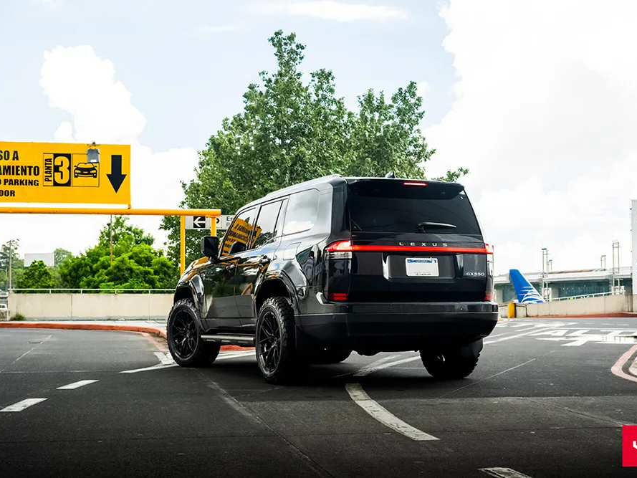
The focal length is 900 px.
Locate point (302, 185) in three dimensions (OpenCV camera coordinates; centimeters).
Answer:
(-18, -60, 1002)

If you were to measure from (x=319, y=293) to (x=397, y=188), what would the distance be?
141 centimetres

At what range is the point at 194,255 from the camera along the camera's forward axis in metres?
63.3

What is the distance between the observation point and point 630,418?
7040 mm

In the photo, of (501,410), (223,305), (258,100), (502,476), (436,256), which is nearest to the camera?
(502,476)

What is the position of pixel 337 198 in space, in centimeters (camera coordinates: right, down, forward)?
(19, -41, 906)

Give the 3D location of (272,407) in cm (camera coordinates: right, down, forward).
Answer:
(-39, 144, 769)

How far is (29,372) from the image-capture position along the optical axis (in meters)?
11.2

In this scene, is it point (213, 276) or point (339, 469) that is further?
point (213, 276)

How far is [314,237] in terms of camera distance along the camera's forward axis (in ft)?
29.8

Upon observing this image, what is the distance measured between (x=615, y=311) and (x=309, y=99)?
909 inches

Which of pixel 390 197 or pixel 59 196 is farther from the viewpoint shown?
pixel 59 196

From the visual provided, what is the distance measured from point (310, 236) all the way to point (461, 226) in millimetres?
1601

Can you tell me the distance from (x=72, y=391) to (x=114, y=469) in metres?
3.98

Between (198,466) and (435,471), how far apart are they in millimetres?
1341

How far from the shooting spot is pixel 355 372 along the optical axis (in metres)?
11.2

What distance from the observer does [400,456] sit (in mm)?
5474

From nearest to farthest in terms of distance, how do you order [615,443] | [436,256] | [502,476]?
[502,476]
[615,443]
[436,256]

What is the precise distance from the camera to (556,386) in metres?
9.40

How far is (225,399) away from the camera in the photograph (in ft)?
27.2

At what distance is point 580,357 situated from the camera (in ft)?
44.9

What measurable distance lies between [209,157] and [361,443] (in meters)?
63.4

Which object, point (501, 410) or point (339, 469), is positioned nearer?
point (339, 469)
